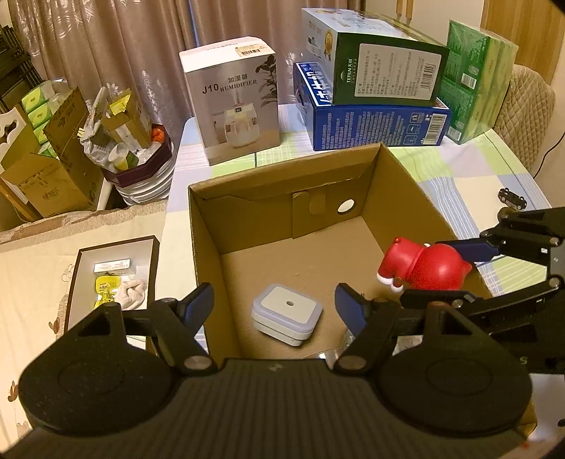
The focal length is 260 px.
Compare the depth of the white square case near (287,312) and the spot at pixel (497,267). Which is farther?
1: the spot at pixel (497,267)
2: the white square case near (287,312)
1
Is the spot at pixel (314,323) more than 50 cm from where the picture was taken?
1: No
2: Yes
1
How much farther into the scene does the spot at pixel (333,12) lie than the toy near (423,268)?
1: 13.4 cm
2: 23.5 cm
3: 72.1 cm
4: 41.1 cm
2
